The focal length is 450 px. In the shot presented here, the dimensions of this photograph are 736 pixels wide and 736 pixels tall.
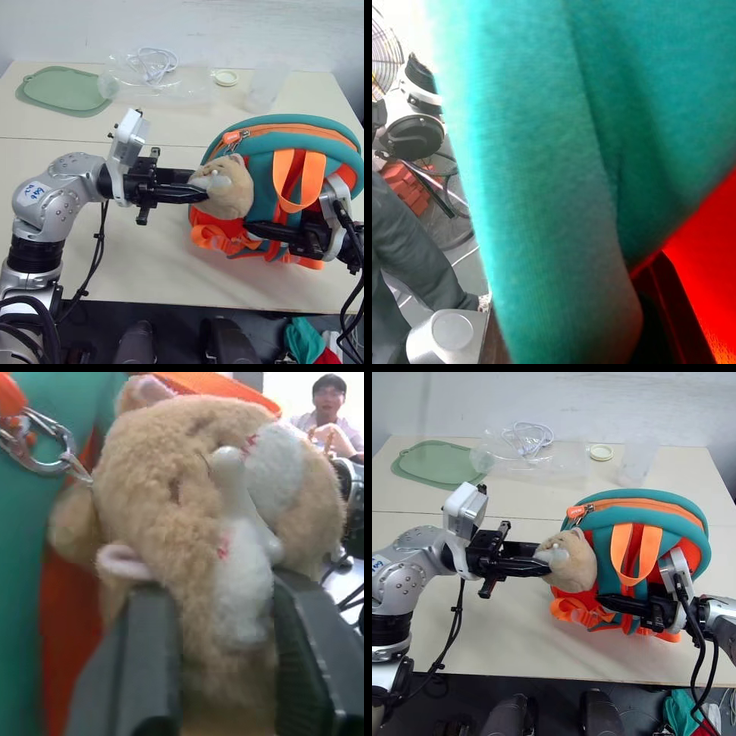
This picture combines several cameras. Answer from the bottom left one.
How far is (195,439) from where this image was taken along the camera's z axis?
95 millimetres

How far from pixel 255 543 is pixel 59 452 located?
0.050 m

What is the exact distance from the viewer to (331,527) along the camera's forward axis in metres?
0.104

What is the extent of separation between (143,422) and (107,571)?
1.32 inches

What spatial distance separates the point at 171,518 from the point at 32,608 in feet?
0.126

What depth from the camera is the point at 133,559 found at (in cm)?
8.8

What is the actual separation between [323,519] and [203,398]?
3.8 cm

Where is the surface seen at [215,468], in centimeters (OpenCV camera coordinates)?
(0.7, -1.8, 9.2)

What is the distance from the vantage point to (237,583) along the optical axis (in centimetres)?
8.3

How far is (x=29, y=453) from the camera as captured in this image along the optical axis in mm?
99

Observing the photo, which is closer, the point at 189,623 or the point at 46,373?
the point at 189,623

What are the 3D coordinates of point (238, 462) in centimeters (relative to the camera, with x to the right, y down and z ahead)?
(1.2, -1.9, 9.3)

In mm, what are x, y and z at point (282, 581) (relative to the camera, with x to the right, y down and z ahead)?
(19, 5, 86)

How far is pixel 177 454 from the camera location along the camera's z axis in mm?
93

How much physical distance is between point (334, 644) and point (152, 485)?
0.045m

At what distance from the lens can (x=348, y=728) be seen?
6.2 centimetres

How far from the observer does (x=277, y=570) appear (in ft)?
0.309

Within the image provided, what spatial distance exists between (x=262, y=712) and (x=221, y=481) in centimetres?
4.5

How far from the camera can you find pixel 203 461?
0.306ft
